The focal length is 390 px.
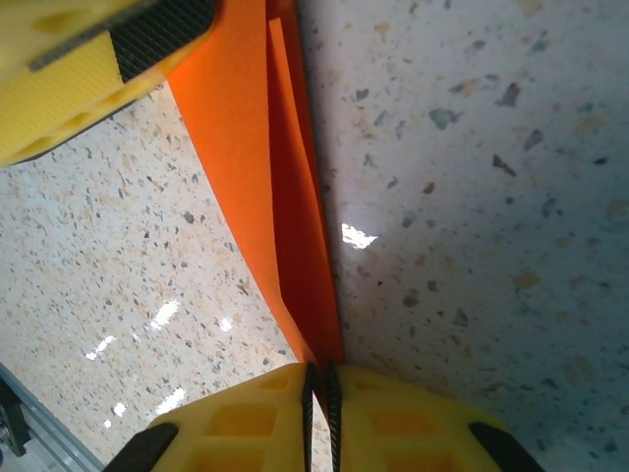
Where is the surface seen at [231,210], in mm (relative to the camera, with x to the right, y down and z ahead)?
(-20, -7, 91)

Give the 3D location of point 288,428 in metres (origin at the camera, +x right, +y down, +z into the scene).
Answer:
(-0.004, 0.030, 0.061)

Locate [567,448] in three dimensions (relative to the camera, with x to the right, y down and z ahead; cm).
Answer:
(4.5, 3.8, 6.9)

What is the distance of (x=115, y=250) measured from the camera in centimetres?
13.2

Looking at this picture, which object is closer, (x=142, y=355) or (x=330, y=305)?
(x=330, y=305)

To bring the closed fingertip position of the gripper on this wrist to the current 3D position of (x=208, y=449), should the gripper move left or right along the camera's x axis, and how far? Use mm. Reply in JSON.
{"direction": "left", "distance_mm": 17}

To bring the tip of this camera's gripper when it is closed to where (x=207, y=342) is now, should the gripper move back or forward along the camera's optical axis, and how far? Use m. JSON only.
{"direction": "forward", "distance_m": 0.028}

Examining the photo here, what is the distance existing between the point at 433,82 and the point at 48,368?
0.256 metres

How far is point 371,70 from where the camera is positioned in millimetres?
65

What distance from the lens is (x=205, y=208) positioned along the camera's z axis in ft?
0.327

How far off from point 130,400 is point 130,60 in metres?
0.152

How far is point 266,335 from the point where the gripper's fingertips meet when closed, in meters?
0.020

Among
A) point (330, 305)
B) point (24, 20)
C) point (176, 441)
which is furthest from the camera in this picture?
point (330, 305)

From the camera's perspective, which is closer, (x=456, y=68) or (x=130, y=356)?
(x=456, y=68)

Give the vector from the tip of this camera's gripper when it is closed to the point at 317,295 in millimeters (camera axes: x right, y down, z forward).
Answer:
(-1, -22, -8)

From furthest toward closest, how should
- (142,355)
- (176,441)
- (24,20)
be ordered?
(142,355)
(176,441)
(24,20)

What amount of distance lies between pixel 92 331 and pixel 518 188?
0.175 m

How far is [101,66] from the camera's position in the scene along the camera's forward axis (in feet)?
0.237

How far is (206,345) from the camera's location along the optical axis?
0.397 feet

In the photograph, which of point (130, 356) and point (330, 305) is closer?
point (330, 305)

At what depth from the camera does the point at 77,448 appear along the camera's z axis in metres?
0.245

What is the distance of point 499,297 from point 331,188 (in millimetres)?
37

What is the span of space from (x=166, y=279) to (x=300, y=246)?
60 millimetres

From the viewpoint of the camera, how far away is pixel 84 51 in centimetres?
7.0

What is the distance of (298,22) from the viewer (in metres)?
0.069

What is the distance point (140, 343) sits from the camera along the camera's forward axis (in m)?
0.146

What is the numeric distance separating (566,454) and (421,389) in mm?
27
